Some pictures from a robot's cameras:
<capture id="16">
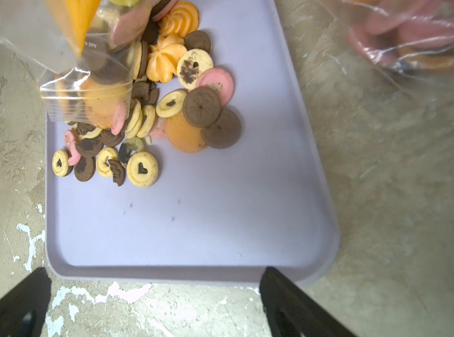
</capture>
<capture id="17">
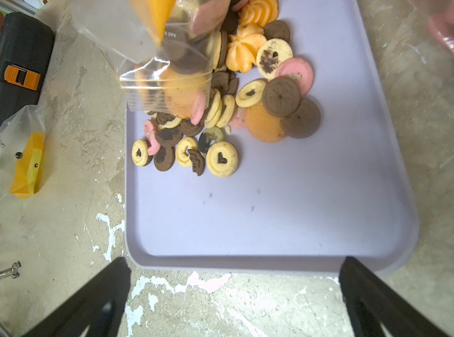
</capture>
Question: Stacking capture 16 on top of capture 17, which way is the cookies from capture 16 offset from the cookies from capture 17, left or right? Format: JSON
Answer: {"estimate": "left"}

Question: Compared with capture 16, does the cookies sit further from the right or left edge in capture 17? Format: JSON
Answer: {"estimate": "left"}

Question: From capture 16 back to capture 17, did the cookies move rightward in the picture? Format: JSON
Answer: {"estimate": "yes"}

